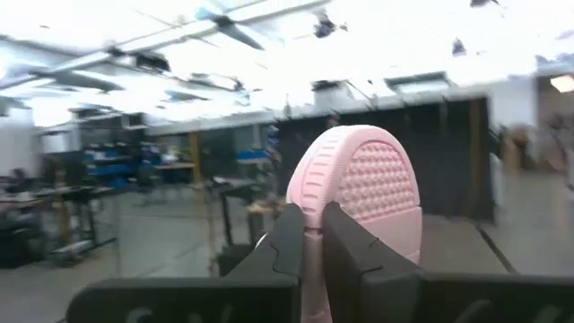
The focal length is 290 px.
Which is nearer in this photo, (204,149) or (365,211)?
(365,211)

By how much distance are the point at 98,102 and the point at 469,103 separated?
5.504m

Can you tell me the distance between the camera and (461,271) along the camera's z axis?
2795 millimetres

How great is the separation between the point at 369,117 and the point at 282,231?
181.13 inches

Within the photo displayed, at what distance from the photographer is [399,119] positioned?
167.32 inches

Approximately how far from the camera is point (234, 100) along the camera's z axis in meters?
4.805

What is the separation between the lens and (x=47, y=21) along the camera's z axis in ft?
10.785

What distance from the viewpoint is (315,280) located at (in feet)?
0.300

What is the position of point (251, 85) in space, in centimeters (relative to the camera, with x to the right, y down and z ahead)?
(-54.2, -125.7, 471.0)

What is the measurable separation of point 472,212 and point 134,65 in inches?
211.12

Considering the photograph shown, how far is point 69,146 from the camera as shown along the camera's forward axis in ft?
14.781

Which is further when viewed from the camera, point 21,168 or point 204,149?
point 21,168

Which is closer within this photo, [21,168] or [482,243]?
[482,243]

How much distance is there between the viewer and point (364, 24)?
360.6 cm

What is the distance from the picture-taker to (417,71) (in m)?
4.469

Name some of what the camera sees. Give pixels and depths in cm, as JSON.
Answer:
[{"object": "pale pink foam slide sandal", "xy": [359, 202], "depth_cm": 11.5}]

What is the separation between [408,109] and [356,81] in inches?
33.96

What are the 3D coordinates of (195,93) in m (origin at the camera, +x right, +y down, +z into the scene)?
(-1.490, -1.150, 4.800)
